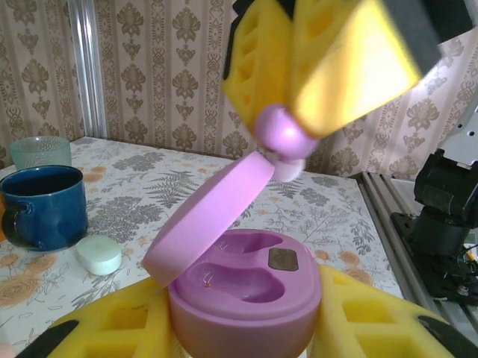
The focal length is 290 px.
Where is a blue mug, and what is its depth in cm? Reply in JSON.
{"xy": [41, 205], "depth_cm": 33.0}
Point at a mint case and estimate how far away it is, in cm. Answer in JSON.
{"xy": [99, 254], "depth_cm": 33.5}
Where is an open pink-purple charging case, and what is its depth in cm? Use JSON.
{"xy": [258, 294], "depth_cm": 7.3}
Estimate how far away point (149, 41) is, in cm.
70.2
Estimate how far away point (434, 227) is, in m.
0.405
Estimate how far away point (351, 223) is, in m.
0.500
